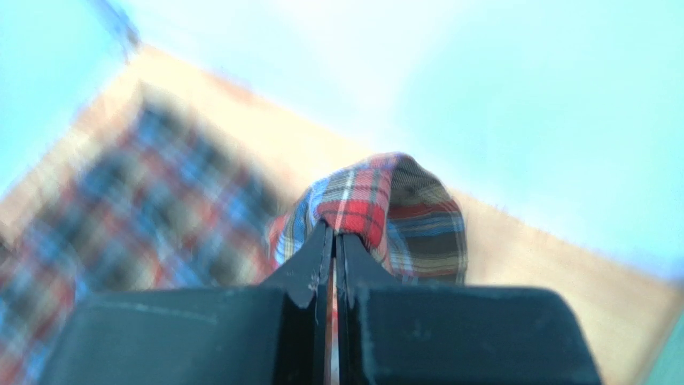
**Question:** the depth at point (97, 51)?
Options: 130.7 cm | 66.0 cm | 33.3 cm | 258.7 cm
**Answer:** 66.0 cm

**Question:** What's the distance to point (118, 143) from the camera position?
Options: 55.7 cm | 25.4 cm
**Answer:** 55.7 cm

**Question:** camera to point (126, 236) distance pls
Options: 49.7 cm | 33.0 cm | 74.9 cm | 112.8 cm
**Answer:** 49.7 cm

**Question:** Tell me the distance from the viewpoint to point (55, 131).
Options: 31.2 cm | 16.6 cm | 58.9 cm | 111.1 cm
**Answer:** 58.9 cm

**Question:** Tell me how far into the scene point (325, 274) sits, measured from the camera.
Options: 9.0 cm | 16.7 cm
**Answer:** 9.0 cm

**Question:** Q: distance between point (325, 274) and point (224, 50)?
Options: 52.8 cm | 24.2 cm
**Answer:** 52.8 cm

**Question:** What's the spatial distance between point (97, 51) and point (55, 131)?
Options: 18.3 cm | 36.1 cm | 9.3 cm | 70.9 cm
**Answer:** 18.3 cm

